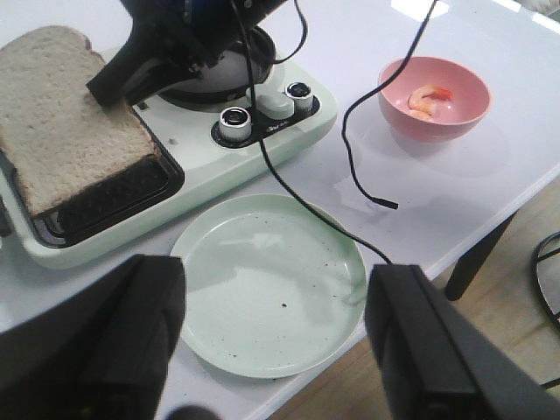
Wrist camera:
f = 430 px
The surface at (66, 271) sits 40.8 cm from the camera.
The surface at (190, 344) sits 34.9 cm from the camera.
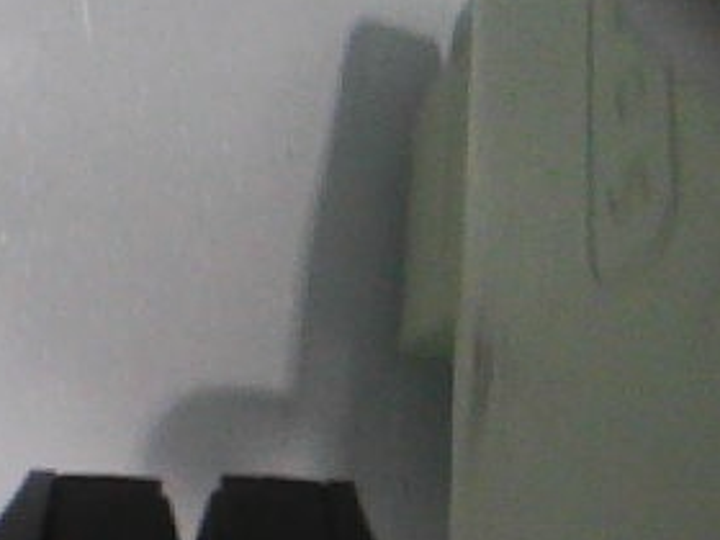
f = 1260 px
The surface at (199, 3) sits 39.2 cm from the camera.
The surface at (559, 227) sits 22.9 cm from the camera.
